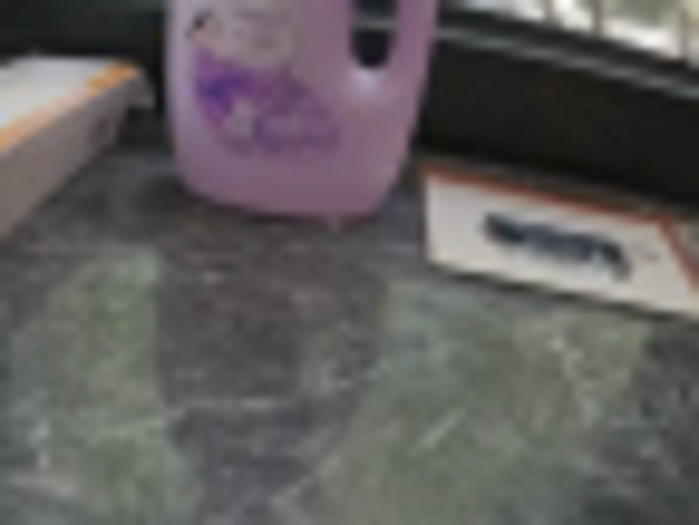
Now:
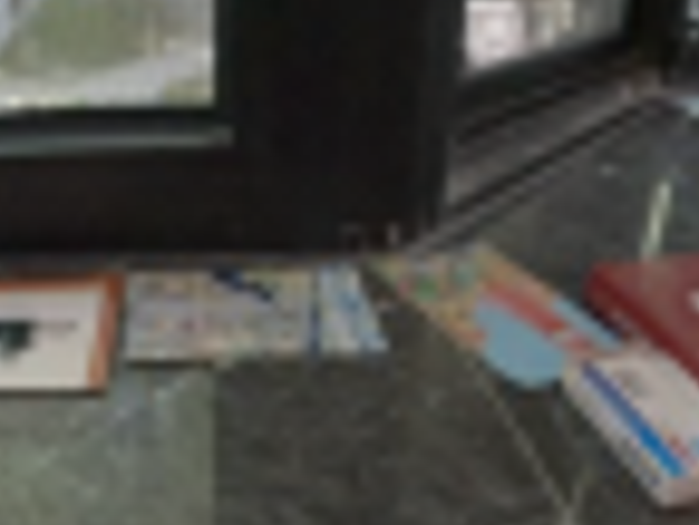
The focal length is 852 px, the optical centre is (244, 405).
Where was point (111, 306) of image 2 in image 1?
[674, 244]
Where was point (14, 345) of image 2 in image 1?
[611, 260]
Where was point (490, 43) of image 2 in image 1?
out of view
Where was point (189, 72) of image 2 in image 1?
out of view
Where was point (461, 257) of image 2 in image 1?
out of view
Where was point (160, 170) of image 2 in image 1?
out of view
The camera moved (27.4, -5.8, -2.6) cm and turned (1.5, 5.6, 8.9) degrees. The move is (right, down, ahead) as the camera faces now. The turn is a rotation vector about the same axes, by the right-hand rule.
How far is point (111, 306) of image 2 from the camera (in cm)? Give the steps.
Match in image 1: (674, 244)
Lens distortion: too large to triangulate
Estimated depth ≈ 50.7 cm
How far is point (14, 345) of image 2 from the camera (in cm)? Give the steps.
Match in image 1: (611, 260)
Lens distortion: too large to triangulate
Estimated depth ≈ 47.3 cm
